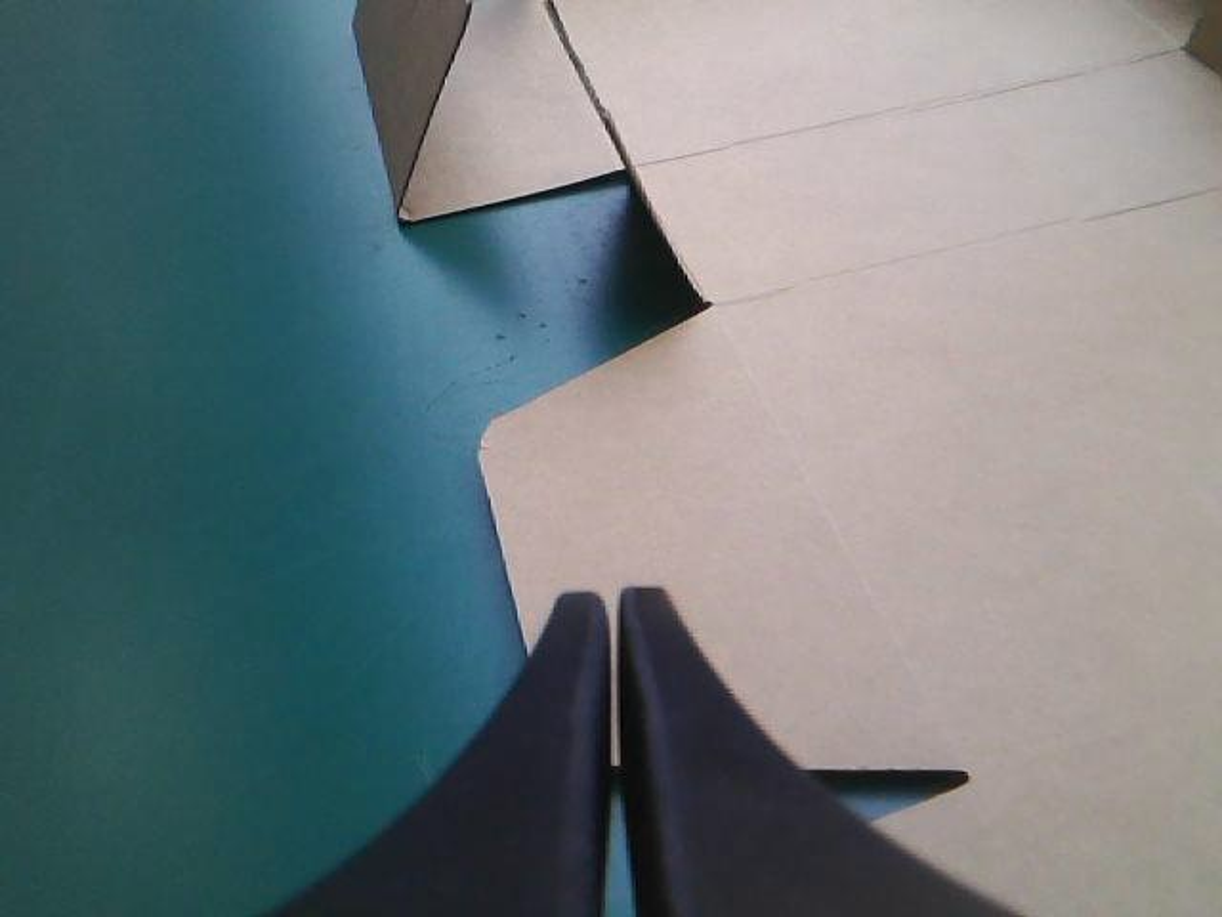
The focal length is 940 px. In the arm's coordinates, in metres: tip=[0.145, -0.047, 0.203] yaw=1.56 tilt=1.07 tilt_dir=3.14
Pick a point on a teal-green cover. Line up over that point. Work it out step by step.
Teal-green cover: at (212, 497)
Spot straight below the gripper: below the image
Offset right in the image: about -0.133 m
Offset up in the image: about 0.132 m
Image right, in the arm's axes = (cos(yaw), sin(yaw)) = (cos(1.56), sin(1.56)) = (0.011, 1.000)
Image up, in the arm's axes = (-sin(yaw), cos(yaw)) = (-1.000, 0.011)
Move = offset right * image right + offset up * image up = -0.133 * (0.011, 1.000) + 0.132 * (-1.000, 0.011) = (-0.133, -0.132) m
Target = tip + move = (0.145, -0.047) + (-0.133, -0.132) = (0.012, -0.179) m
Length of the move = sqrt((-0.133)^2 + (-0.132)^2) = 0.187 m
Lined up before the move (within 0.02 m)? 0.187 >= 0.02, so no
